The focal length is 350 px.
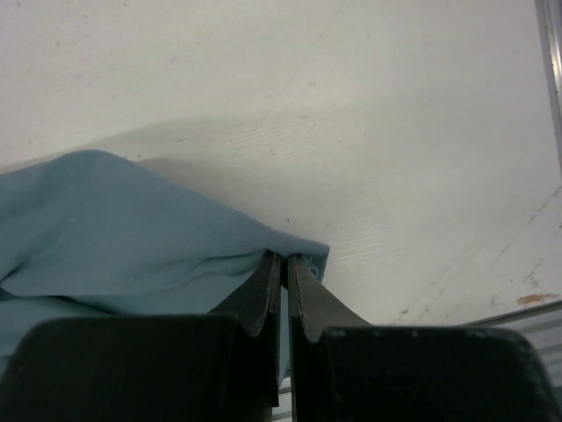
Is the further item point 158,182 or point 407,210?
point 407,210

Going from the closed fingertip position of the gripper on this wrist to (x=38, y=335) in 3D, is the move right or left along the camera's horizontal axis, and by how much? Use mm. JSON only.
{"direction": "left", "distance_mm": 23}

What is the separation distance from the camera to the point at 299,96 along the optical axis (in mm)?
362

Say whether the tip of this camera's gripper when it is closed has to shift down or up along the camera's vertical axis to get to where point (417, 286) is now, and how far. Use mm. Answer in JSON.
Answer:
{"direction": "down", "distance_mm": 60}

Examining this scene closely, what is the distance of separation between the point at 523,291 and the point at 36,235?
1.695 ft

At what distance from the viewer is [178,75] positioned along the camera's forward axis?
14.06 inches

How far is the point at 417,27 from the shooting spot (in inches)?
14.07

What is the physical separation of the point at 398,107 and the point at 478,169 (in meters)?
0.111

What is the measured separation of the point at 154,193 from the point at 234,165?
0.092 metres

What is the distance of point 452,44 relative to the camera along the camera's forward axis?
36.0cm

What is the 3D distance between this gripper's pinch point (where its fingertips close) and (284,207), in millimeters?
225

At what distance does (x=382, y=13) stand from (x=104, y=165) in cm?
31.7

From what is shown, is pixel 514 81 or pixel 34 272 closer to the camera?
pixel 34 272

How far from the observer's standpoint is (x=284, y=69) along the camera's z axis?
0.359m

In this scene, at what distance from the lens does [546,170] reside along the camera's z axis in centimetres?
37.5

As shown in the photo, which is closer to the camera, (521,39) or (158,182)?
(158,182)

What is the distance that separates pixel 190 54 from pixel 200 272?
0.223 m

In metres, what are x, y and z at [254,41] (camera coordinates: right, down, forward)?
(-0.035, -0.181, 0.355)

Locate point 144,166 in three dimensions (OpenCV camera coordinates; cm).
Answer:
(-15.2, -5.3, 36.5)

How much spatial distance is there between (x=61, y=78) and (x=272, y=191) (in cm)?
24.9

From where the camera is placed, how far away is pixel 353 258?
38.0 cm

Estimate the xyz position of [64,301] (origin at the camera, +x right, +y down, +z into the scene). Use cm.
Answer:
(-22.5, 8.6, 34.3)

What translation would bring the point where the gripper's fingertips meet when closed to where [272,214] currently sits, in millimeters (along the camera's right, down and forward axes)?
(-15, -20, 224)

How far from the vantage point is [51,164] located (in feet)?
1.041

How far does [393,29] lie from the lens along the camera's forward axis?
1.171 feet
